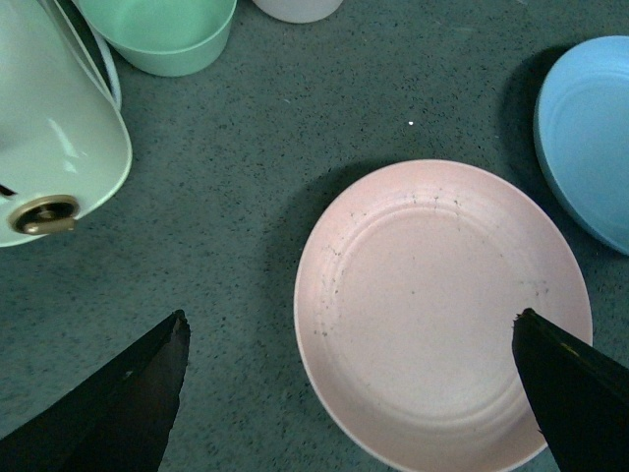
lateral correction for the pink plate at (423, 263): Right.
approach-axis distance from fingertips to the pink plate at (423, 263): 7.0in.
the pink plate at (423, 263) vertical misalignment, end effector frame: Down by 3.8in.
